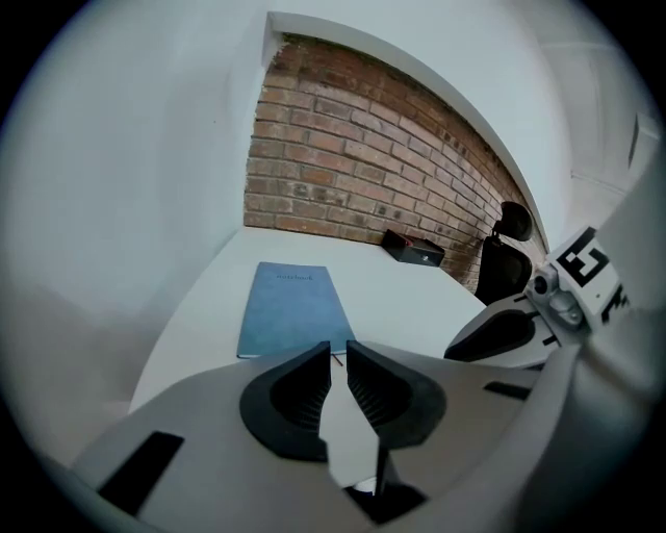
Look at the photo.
Distance of the blue notebook located at (291, 307) from the lens? Roughly is fine. -> 0.23 meters.
Please compute the straight-line distance between the blue notebook located at (291, 307) and point (241, 260). Roughly is fine. -> 0.18 meters.
What is the depth value of point (335, 273)? Roughly is fine. -> 0.37 meters.
Depth reading at point (359, 294)? Roughly is fine. -> 0.32 meters.
